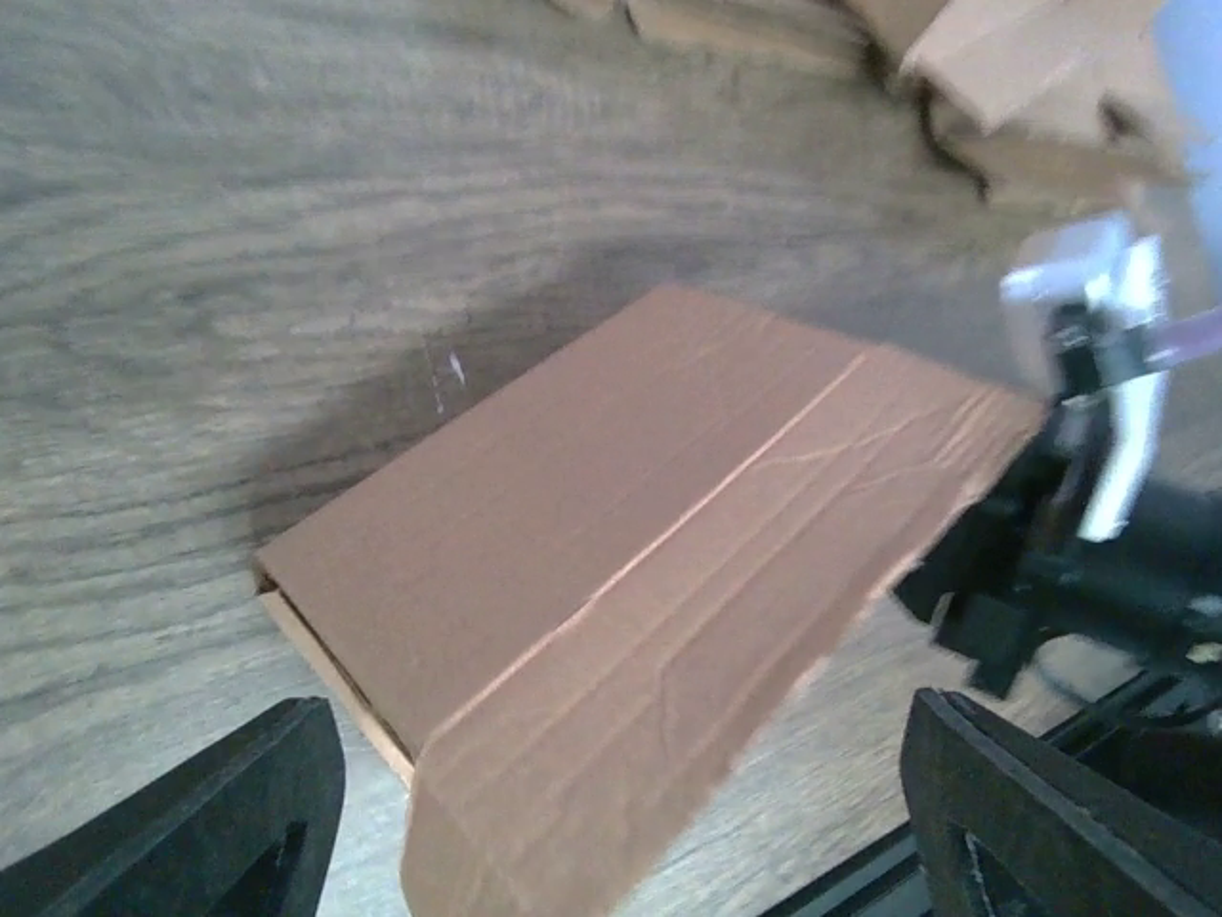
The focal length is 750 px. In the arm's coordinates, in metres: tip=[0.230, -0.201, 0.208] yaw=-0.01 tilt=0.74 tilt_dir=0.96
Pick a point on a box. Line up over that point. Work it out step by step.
Box: at (562, 610)
Where the gripper would land: (454, 671)
Gap right in the image: about 0.025 m
Gap up in the image: about 0.013 m
Image right, in the arm's axes = (cos(yaw), sin(yaw)) = (cos(-0.01), sin(-0.01)) = (1.000, -0.010)
Image up, in the arm's axes = (-sin(yaw), cos(yaw)) = (0.010, 1.000)
Move = gap right * image right + gap up * image up = 0.025 * (1.000, -0.010) + 0.013 * (0.010, 1.000) = (0.025, 0.013) m
New position = tip + move = (0.230, -0.201) + (0.025, 0.013) = (0.255, -0.188) m
Distance to move = sqrt(0.025^2 + 0.013^2) = 0.028 m
Lined up before moving (within 0.02 m)? 0.028 >= 0.02, so no
